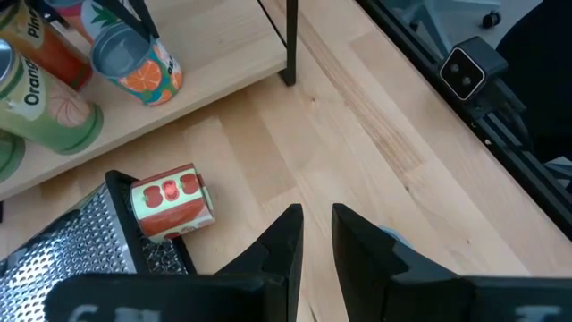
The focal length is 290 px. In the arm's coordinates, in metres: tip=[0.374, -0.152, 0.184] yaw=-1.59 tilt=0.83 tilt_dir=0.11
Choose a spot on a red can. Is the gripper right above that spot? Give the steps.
Red can: at (170, 201)
Spot straight below the gripper: (328, 272)
Offset right in the image ≈ -0.132 m
Offset up in the image ≈ 0.053 m
Image right, in the arm's axes = (cos(yaw), sin(yaw)) = (cos(-1.59), sin(-1.59)) = (-0.019, -1.000)
Image up, in the arm's axes = (-sin(yaw), cos(yaw)) = (1.000, -0.019)
Move = offset right × image right + offset up × image up = -0.132 × (-0.019, -1.000) + 0.053 × (1.000, -0.019) = (0.056, 0.131) m
Goal = tip + move = (0.374, -0.152) + (0.056, 0.131) = (0.430, -0.021) m
Length of the move = √(0.056² + 0.131²) = 0.142 m
Lined up (within 0.02 m)? 0.142 ≥ 0.02, so no
